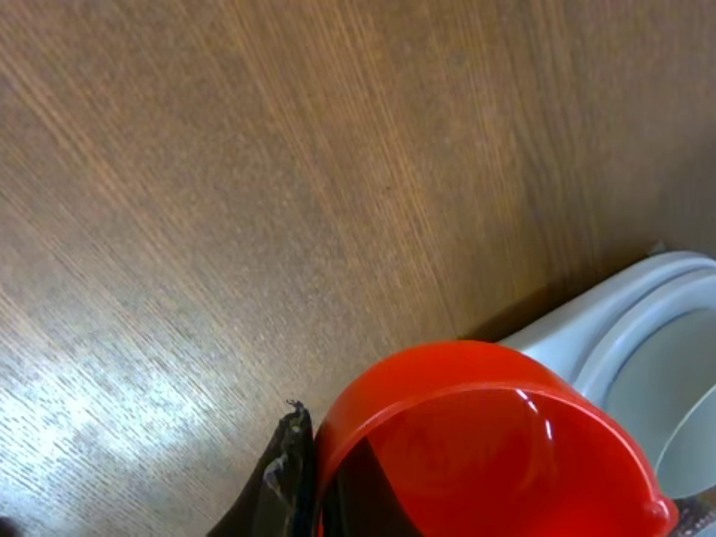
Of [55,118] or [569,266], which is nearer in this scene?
[55,118]

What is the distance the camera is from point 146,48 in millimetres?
159

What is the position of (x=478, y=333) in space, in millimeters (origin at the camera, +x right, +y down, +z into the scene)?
(71, 39, 293)

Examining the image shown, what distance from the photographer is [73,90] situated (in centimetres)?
15.6

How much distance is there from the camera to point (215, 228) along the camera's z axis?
198 millimetres

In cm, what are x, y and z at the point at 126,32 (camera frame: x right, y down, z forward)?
(-7.6, -7.8, 15.4)

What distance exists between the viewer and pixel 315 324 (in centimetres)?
24.1

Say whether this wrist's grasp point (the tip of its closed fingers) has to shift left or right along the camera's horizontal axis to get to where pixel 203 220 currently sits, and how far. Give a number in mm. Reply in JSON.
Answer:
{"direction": "left", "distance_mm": 57}

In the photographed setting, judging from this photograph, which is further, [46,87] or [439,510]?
[46,87]

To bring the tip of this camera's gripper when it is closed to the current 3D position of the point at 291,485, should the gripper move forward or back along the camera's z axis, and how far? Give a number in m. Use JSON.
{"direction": "back", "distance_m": 0.030}

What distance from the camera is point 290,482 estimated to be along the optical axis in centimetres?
6.6

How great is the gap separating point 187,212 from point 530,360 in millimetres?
146

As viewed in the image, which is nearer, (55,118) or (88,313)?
(55,118)

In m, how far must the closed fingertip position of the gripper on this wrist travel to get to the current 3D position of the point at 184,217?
0.127

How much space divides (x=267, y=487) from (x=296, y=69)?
0.518 feet

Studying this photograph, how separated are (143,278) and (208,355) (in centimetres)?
5.1

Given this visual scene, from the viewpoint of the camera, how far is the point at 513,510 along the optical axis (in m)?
0.103

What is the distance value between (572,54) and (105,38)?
0.198 metres

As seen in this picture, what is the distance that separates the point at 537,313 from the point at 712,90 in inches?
6.12

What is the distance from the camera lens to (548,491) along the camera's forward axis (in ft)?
0.331

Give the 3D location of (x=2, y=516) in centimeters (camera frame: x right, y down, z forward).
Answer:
(-17.1, 11.9, 22.0)

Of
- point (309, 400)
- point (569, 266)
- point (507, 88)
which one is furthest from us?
point (569, 266)

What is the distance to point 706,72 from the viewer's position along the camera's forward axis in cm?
26.8

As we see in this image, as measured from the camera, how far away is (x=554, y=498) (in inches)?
3.96

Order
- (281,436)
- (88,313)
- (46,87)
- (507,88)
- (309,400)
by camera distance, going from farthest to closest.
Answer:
(309,400), (507,88), (88,313), (46,87), (281,436)

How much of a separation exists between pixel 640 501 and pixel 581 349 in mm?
227

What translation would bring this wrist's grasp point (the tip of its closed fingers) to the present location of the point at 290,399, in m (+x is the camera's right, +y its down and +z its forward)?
(-0.030, 0.036, 0.162)
